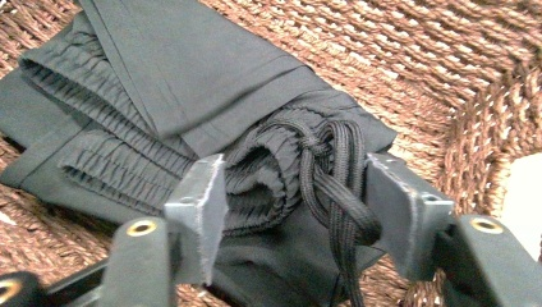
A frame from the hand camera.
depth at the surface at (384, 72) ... 25.3 centimetres
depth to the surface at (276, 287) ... 13.2 centimetres
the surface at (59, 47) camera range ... 16.1 centimetres
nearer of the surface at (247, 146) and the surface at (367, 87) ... the surface at (247, 146)
